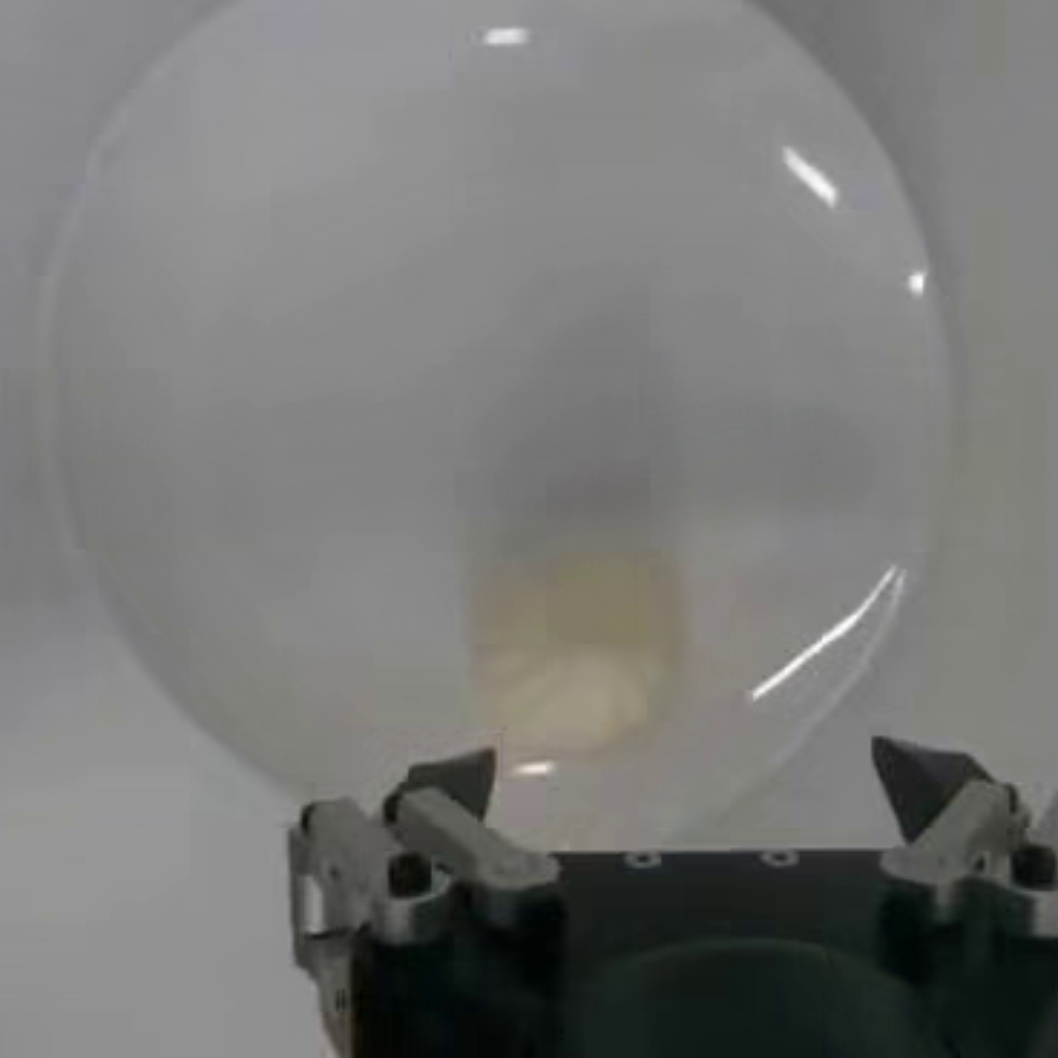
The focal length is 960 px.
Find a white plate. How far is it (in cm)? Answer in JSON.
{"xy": [297, 432], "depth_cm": 32.0}
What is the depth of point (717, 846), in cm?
38.7
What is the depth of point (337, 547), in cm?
32.8
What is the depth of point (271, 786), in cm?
33.1
